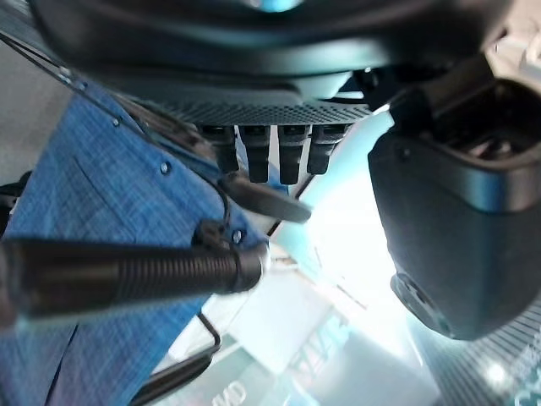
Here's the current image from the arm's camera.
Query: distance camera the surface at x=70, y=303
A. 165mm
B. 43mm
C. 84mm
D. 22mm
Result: C
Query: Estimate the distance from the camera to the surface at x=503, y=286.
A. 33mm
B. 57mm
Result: B
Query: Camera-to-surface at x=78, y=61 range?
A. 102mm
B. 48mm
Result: B
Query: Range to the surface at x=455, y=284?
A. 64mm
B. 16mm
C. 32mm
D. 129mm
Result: A
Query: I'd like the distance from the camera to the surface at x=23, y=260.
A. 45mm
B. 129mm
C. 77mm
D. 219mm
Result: C
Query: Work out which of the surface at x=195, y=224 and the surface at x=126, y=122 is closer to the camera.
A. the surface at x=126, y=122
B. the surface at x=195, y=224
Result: B
